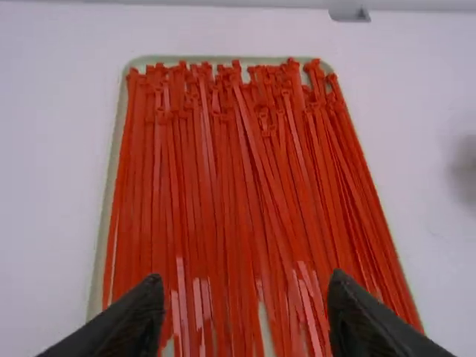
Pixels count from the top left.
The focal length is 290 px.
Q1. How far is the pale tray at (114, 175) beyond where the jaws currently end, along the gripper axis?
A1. about 182 mm

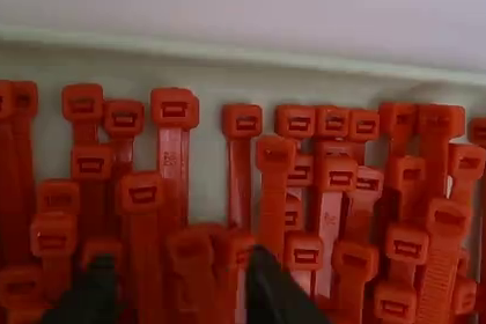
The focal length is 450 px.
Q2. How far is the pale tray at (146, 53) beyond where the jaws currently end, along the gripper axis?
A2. about 30 mm

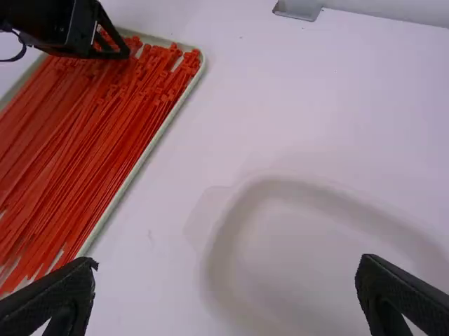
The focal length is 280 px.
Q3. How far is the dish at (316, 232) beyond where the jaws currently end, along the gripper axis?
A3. about 140 mm

